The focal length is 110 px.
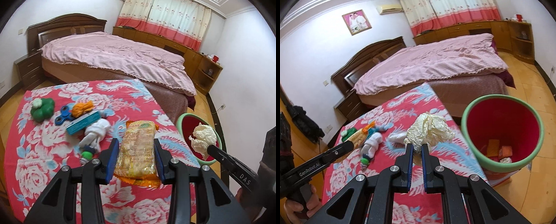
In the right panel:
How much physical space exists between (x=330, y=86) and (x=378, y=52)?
1.26 metres

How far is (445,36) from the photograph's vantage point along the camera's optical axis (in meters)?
2.42

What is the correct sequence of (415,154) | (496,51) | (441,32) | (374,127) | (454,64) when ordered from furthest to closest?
(441,32) > (496,51) > (454,64) > (374,127) > (415,154)

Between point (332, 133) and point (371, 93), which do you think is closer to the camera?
point (371, 93)

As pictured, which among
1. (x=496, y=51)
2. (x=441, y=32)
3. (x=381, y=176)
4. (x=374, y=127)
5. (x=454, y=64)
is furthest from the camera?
(x=441, y=32)

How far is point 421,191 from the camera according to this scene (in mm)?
175

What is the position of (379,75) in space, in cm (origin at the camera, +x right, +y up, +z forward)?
(-49.6, 47.3, 134.9)

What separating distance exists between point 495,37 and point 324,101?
370.6cm

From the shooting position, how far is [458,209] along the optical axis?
3.8 centimetres

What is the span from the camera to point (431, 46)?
1718 mm

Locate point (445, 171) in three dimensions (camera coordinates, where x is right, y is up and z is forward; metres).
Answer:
(0.019, -0.043, 0.070)

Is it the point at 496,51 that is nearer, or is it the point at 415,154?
the point at 415,154

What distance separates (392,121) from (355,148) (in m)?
0.23

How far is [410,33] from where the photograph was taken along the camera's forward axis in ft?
9.37

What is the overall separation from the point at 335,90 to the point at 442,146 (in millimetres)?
2125

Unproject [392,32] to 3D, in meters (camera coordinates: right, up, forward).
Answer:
(-0.667, 2.122, 2.383)

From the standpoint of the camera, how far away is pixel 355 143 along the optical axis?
0.556 feet

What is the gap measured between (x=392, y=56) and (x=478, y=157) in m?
2.37

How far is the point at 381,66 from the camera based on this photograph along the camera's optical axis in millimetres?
1797

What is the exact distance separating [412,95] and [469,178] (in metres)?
0.44

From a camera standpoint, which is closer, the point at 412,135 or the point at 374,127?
the point at 412,135

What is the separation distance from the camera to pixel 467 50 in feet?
2.64

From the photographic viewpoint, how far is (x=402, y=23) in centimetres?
254.4
